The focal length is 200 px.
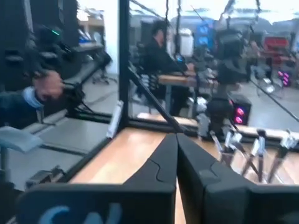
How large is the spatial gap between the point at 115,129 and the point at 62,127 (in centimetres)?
234.7

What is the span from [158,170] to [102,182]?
47.6 cm

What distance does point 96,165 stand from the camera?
22.35 inches

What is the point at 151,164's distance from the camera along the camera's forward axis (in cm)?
7.0

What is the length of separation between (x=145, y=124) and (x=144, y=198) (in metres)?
0.786

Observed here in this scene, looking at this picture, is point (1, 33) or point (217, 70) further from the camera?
point (1, 33)

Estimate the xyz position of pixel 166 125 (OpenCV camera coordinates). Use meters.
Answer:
(0.069, 0.054, 0.814)

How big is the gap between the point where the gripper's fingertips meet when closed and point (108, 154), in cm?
54.4

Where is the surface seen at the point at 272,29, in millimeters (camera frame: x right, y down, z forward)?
(2480, -1662, 3983)

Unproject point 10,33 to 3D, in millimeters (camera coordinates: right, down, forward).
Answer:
(-1574, -891, 2301)

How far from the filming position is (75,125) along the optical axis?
294.1 cm

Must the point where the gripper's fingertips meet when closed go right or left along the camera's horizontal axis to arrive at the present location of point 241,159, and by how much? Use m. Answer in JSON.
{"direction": "right", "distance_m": 0.230}

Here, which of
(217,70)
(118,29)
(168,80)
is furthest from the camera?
(168,80)

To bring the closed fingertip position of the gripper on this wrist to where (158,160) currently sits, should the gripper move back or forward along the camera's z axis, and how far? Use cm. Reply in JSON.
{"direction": "back", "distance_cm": 3.6}

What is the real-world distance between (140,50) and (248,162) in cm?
193.4

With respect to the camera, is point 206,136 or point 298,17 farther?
point 298,17

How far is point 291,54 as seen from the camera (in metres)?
4.042

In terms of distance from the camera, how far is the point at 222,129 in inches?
27.99

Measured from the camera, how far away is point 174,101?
7.191 ft

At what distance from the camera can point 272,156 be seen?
0.637 m

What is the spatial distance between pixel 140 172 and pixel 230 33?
0.544 meters

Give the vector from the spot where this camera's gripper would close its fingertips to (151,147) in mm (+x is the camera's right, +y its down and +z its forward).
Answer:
(-5, 101, 566)

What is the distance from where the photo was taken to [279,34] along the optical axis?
3.985 m

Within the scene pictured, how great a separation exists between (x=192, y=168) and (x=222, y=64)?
1.528ft

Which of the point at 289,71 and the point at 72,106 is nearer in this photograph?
the point at 72,106

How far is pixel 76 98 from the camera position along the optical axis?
88.2 centimetres

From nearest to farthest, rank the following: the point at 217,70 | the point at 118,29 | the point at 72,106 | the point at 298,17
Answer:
the point at 217,70 → the point at 118,29 → the point at 72,106 → the point at 298,17
